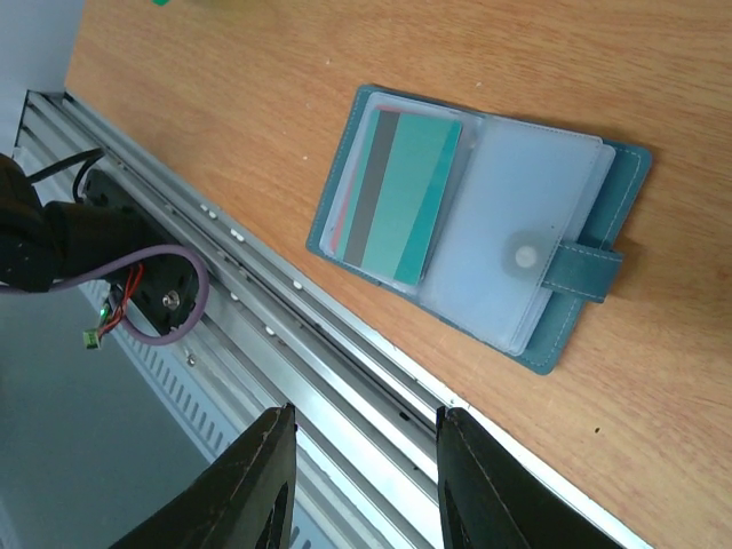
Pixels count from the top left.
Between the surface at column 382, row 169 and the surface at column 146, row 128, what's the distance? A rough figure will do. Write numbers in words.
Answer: Twenty-seven centimetres.
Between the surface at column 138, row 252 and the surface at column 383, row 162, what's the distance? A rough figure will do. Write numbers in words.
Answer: Twenty-two centimetres.
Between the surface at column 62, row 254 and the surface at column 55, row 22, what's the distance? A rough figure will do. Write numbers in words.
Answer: Thirty-seven centimetres.
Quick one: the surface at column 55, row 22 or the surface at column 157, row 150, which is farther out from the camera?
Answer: The surface at column 55, row 22.
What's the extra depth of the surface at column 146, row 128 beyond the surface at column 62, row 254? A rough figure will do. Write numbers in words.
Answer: Eight centimetres.
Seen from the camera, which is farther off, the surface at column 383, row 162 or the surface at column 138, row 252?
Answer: The surface at column 138, row 252.
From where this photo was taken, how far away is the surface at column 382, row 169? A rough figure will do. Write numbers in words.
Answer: Twenty-four centimetres.
